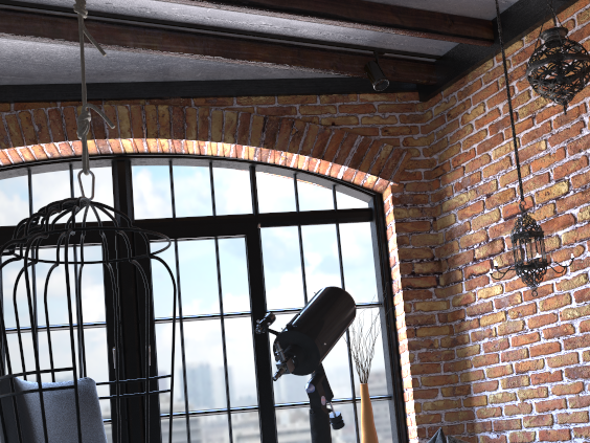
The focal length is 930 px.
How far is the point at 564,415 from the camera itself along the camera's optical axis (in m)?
4.09

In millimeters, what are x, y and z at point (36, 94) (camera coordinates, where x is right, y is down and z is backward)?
(-1334, -650, -4934)

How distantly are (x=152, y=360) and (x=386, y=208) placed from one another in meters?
1.53

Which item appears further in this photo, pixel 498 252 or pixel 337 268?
pixel 337 268

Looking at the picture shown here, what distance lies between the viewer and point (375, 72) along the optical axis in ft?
15.6

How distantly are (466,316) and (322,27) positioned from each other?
5.38ft

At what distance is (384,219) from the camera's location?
5.25 m

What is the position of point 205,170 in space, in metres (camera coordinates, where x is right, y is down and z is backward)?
(-4.20, -2.40, -44.33)

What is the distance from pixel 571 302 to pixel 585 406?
466 mm

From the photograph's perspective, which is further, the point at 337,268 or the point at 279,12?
the point at 337,268

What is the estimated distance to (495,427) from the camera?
179 inches

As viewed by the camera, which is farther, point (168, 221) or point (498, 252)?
point (168, 221)

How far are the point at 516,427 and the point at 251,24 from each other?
2.30 meters

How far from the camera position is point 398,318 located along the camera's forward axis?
5.09m

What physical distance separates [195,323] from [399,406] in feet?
125

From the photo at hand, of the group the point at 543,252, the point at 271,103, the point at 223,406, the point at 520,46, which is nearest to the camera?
the point at 543,252

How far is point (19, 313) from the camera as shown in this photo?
136ft

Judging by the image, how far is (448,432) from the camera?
15.7ft

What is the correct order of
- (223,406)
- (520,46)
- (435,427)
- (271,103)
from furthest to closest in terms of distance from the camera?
(223,406), (271,103), (435,427), (520,46)

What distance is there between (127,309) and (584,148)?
2.50m

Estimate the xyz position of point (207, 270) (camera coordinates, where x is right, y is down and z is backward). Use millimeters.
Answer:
(-4027, 2290, -43190)

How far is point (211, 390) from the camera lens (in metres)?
41.9

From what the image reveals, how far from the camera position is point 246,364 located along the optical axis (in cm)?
4228
